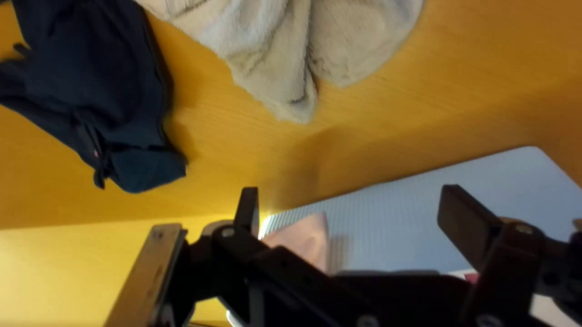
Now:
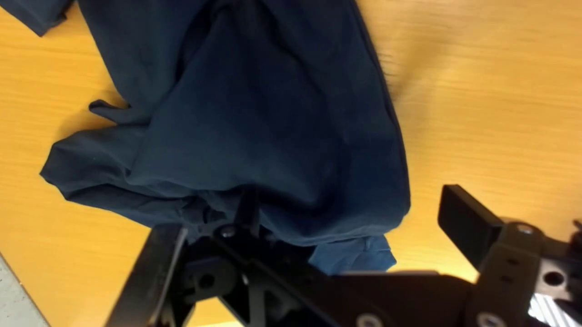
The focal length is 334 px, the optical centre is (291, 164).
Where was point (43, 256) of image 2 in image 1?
out of view
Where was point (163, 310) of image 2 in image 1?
on the gripper
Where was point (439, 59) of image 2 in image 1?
[200, 56]
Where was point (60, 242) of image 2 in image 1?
out of view
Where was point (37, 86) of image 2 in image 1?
out of view
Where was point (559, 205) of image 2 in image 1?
[276, 154]
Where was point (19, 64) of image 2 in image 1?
out of view
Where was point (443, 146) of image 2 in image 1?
[211, 106]
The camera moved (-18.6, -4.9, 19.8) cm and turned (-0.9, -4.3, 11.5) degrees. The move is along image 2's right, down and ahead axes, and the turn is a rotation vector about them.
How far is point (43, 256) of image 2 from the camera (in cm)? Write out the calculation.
In image 1: out of view, so can't triangulate
Depth ≈ 36.5 cm
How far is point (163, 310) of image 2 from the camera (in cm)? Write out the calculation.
In image 1: it moves with the camera, so can't triangulate
Depth ≈ 8.3 cm
